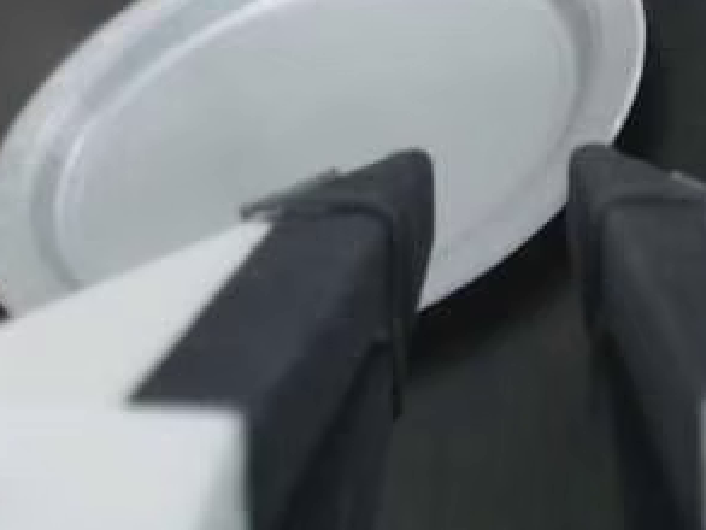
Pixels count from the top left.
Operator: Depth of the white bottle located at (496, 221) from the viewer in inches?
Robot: No white bottle in view.
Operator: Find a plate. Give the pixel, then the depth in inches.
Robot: (304, 68), 25.7 inches
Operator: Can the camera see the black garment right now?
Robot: No.
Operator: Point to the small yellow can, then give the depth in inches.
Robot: Small yellow can not found.
